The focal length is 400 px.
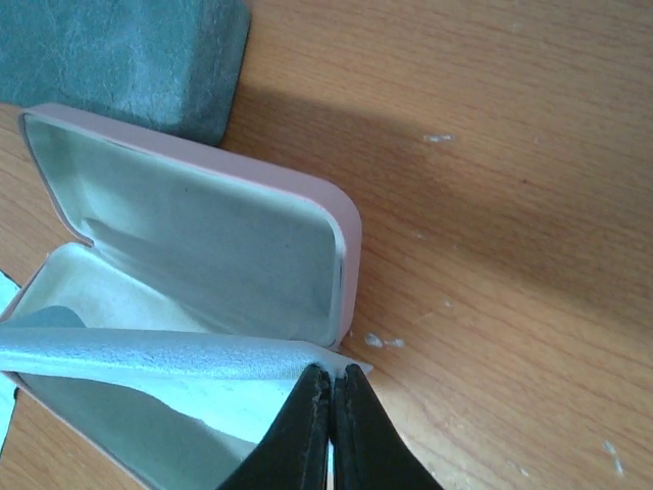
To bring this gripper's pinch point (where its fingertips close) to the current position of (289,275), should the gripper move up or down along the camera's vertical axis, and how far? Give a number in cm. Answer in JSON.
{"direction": "up", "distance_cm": 2.0}

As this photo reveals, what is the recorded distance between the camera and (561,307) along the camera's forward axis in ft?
0.43

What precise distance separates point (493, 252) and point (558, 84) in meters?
0.06

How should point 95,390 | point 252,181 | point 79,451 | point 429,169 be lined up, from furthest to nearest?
point 79,451
point 95,390
point 429,169
point 252,181

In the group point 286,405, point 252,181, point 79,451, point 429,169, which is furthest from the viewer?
point 79,451

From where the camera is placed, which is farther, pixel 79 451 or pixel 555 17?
pixel 79 451

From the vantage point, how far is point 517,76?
135 millimetres

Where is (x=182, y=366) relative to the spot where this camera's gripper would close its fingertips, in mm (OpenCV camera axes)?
(-39, -1, 7)

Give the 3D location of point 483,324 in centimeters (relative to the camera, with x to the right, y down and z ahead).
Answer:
(5.5, 2.9, 14.1)

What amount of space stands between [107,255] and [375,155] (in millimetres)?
144

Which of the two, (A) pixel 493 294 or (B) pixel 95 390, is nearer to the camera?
(A) pixel 493 294

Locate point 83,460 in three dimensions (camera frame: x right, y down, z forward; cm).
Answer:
(-13.9, 12.5, 22.6)

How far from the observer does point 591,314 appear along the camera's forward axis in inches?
5.01

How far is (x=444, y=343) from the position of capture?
0.479ft

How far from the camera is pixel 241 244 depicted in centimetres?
16.0

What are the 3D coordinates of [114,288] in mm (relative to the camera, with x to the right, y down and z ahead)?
(-107, 23, 200)

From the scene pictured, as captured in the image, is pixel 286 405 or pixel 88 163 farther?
pixel 88 163

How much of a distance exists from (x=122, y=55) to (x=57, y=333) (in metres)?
0.11

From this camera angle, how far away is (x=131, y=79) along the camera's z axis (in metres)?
0.16

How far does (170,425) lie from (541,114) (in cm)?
18.2

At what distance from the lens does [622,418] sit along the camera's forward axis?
0.12m

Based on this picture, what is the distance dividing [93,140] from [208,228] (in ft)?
0.22

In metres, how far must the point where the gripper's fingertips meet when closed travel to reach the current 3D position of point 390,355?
0.06

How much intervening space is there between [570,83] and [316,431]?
13.3 centimetres

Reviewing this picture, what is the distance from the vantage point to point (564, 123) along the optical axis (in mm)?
130

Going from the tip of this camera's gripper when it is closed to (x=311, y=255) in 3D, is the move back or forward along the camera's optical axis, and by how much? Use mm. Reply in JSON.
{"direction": "forward", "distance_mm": 48}

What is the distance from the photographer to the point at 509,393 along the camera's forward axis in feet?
0.45
